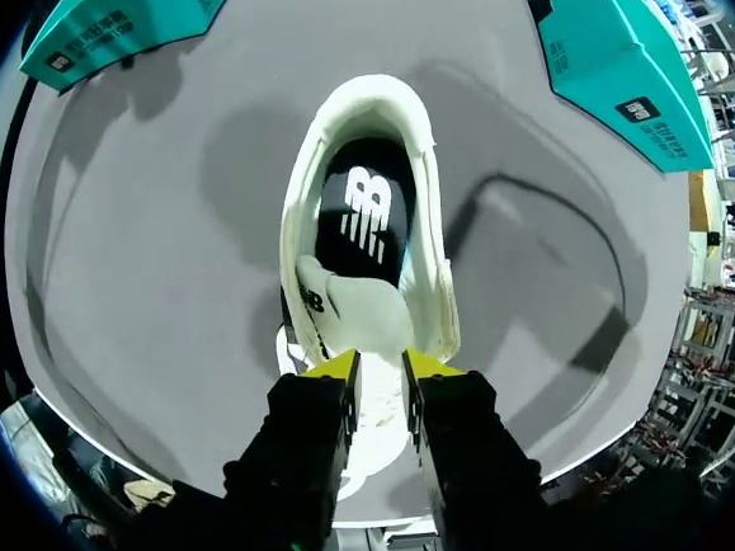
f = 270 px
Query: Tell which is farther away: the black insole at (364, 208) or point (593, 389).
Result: point (593, 389)
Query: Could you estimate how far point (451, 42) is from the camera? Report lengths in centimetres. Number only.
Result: 18.6
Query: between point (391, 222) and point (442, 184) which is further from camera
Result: point (442, 184)
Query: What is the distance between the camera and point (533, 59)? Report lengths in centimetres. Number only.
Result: 19.4
